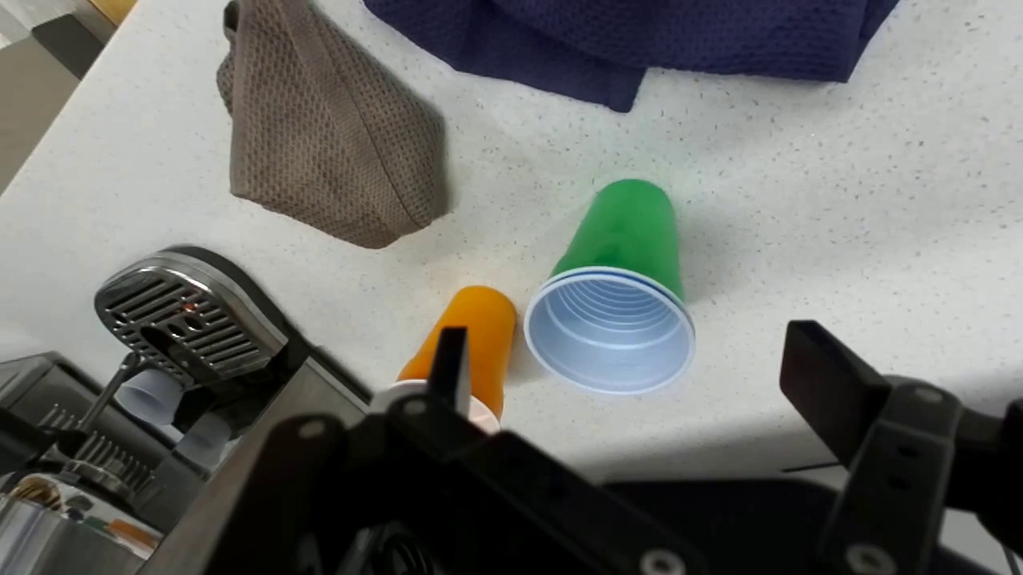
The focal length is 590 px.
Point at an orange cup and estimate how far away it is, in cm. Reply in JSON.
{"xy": [481, 310], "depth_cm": 46.5}
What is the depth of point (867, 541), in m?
0.07
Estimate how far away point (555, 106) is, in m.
0.37
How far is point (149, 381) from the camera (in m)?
0.65
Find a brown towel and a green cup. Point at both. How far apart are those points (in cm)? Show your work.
Brown towel: pixel (336, 136), depth ≈ 37.7 cm
Green cup: pixel (609, 324), depth ≈ 36.1 cm
Offset in the image plane ≈ 21.1 cm
Depth offset = 37.7 - 36.1 = 1.6 cm
Straight-line distance = sqrt(offset in the image plane^2 + depth offset^2) = sqrt(21.1^2 + 1.6^2) = 21.2 cm
